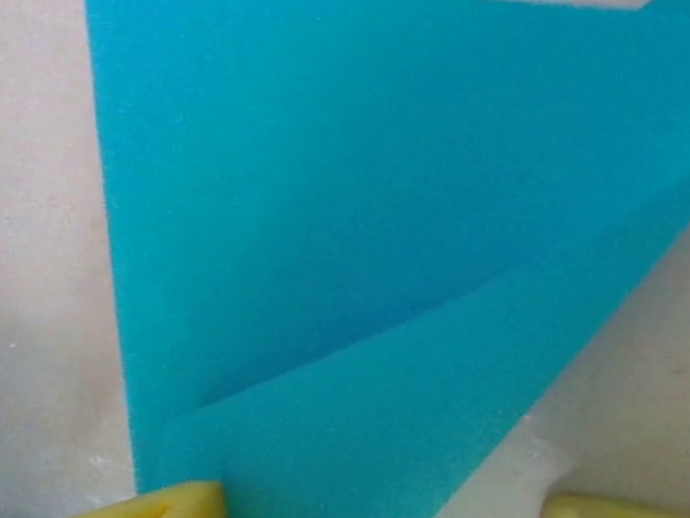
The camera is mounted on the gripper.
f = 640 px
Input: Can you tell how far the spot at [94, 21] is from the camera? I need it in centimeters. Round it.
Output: approximately 9 centimeters
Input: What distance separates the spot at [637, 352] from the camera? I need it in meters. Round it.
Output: approximately 0.07 meters
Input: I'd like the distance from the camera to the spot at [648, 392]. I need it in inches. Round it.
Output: approximately 3 inches
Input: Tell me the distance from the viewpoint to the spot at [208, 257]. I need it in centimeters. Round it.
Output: approximately 9 centimeters
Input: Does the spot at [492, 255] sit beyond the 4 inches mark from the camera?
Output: no
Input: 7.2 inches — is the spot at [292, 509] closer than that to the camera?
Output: yes
